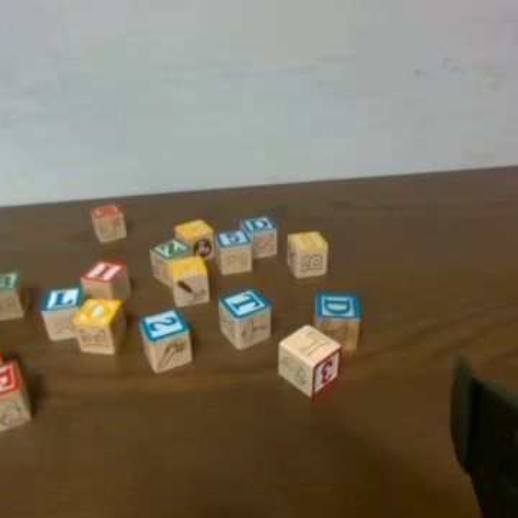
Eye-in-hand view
Query: To get the yellow block at (98, 310) farther from the gripper, should someone slide it right or left in the camera image?
Result: left
Query: If someone behind the camera can't find the yellow block at (98, 310), should I say check to the right or left of the blue-faced cube at (242, 307)?
Result: left
